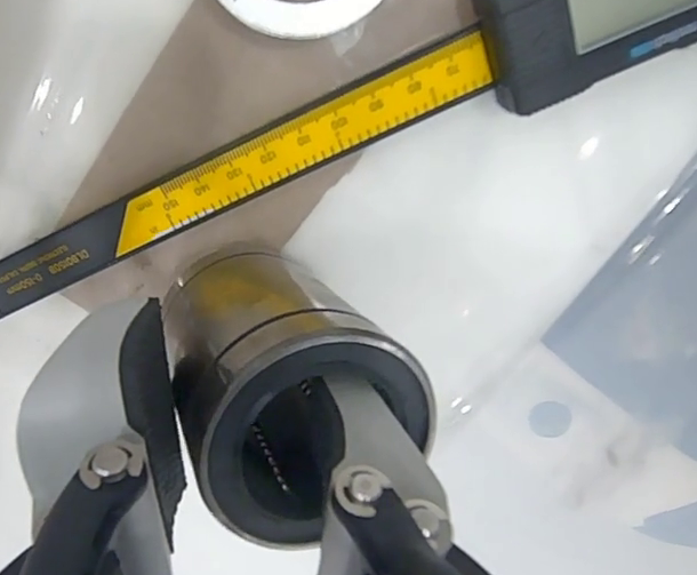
> From the camera's point of view, how much farther is point (302, 237) than the steel cylindrical bearing near (286, 335) (cm)? Reply in plain English.
The gap is 5.3 cm.
> Let me check the distance from the steel cylindrical bearing near (286, 335) to point (598, 412). (Unit: cm) Reply in plain English.
Somewhere around 14.5 cm.
> Is point (135, 470) more distant from the camera than 16 cm?
No.
> In three-dimensional space, how far apart are point (302, 237) and point (390, 239) (cm)? Reply in plain English.
Close to 2.6 cm.
> How far from the camera would you say point (646, 118) is (cm)? Reply in plain English.
16.6 cm, roughly.
